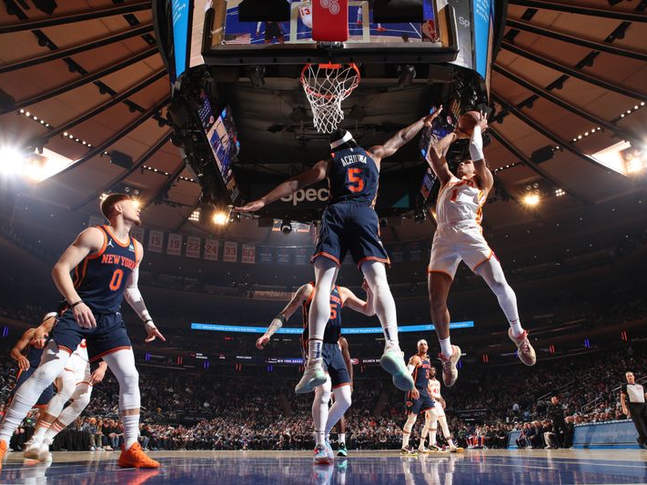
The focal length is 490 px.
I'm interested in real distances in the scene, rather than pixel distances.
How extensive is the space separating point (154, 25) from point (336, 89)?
3.82 m

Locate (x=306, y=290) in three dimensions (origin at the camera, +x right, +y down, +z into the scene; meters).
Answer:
(-0.24, 0.68, 6.98)

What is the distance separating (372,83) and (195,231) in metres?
25.9

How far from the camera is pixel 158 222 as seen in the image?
104 ft

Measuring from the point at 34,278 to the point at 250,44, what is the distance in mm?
31831

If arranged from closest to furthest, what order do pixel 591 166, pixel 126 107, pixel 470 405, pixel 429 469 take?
pixel 429 469 → pixel 126 107 → pixel 591 166 → pixel 470 405

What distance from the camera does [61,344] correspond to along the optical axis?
450 centimetres

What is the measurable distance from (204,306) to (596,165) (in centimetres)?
2980

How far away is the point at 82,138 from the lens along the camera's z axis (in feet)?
59.2

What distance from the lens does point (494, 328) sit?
121 ft

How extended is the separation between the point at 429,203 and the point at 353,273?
27040 millimetres

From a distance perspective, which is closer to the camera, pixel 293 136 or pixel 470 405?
pixel 293 136

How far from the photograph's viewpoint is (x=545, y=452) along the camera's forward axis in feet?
34.5

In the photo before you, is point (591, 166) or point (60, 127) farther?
point (591, 166)

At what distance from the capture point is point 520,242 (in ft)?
113

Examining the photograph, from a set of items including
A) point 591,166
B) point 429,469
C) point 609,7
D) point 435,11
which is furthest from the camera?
point 591,166

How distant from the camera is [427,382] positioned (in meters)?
11.3

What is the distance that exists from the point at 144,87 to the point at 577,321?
3050cm

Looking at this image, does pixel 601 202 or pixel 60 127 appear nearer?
pixel 60 127

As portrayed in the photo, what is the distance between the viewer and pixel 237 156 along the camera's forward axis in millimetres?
12053

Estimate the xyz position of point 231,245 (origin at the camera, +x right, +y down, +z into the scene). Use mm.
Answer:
(-6898, 206, 37229)

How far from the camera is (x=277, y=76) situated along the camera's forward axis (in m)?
9.09

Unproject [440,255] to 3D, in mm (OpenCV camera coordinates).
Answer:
(1391, 151, 5845)
